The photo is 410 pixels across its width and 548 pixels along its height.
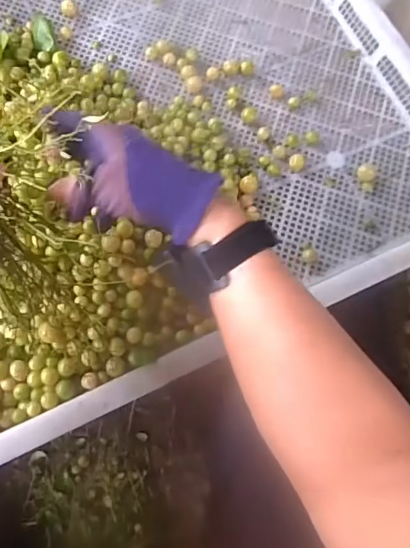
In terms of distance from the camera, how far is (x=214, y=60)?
0.61 m

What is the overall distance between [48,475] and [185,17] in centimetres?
69.6

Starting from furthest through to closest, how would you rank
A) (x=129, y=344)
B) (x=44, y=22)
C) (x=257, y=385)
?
(x=44, y=22) > (x=129, y=344) > (x=257, y=385)

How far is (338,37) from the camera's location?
0.66m

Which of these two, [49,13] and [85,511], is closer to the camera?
[49,13]

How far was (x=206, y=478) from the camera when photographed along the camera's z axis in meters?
0.77

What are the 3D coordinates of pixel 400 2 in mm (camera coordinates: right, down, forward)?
(361, -532, 997)

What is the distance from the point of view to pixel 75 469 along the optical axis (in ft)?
2.43

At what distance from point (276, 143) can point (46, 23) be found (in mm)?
319

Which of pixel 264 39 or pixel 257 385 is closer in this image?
pixel 257 385

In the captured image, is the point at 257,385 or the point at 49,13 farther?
the point at 49,13

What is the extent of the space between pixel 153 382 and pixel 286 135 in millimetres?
342

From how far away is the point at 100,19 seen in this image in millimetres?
593

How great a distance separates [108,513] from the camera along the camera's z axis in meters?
0.73

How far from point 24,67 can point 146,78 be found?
0.495ft

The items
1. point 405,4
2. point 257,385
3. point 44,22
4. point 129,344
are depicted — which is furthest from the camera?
point 405,4

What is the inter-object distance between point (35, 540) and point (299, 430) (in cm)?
55.7

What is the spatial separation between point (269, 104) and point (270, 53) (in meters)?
0.08

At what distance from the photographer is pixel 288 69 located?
63.4 centimetres

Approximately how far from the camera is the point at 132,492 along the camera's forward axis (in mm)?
745

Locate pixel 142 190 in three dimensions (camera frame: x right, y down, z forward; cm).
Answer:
(-5.0, -6.1, 33.8)

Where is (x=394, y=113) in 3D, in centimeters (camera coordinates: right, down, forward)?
(22.6, -20.6, 65.2)

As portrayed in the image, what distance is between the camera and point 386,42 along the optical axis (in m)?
0.64
